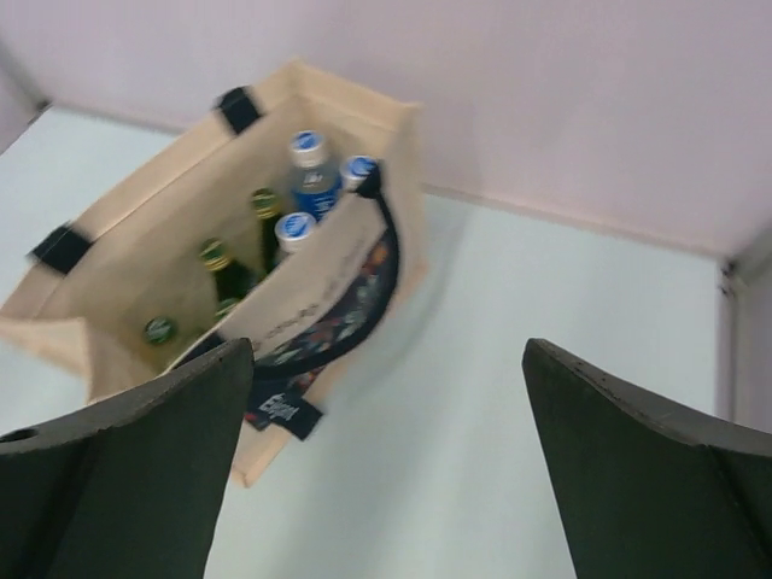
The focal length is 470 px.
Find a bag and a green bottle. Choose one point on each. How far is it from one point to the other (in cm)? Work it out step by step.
Bag: at (122, 265), depth ≈ 40.1 cm
Green bottle: at (267, 205), depth ≈ 44.5 cm
Difference across the image ≈ 12.8 cm
Depth difference = 44.5 − 40.1 = 4.4 cm
Distance = √(difference across the image² + depth difference²) = √(12.8² + 4.4²) = 13.5 cm
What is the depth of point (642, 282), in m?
0.583
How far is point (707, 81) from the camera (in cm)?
43.6
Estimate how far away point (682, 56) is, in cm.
42.6
